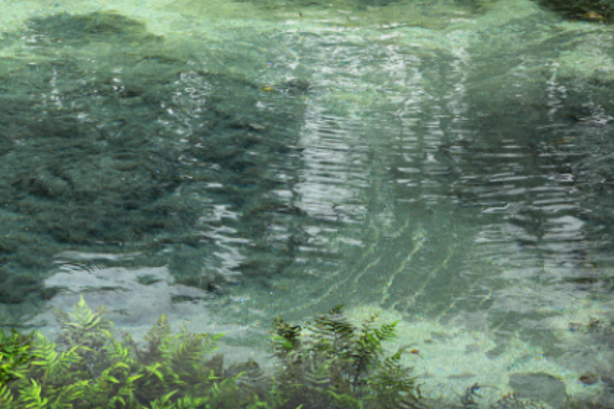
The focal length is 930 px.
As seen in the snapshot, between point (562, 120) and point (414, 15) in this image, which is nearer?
point (562, 120)

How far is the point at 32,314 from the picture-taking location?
3.52 metres

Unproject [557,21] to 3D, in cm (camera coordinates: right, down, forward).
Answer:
(159, -117, 639)

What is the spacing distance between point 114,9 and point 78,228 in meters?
2.64

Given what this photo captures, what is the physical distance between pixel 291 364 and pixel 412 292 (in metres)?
0.76

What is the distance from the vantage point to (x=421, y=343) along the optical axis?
3.55 metres

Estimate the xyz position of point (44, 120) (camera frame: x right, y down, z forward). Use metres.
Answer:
(-1.38, -0.45, 4.83)

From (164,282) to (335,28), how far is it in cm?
288

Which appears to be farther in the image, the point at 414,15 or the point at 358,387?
the point at 414,15

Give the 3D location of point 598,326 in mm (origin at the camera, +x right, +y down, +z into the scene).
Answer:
(1086, 466, 3681)

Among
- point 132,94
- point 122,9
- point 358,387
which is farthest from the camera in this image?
point 122,9

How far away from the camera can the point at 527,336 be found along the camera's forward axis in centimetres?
362

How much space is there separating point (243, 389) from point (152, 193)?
143 centimetres

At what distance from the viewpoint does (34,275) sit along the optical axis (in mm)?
3743

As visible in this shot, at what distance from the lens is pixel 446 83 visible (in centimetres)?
551

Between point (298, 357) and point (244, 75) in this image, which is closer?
point (298, 357)

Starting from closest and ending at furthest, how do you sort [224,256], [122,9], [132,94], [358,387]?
[358,387] < [224,256] < [132,94] < [122,9]

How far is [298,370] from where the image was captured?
10.8 feet

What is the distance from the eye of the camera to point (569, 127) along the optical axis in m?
5.12

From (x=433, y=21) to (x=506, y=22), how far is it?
464 millimetres

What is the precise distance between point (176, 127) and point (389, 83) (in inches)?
52.4

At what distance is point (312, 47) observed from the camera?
5856mm

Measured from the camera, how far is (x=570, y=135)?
5.05 metres
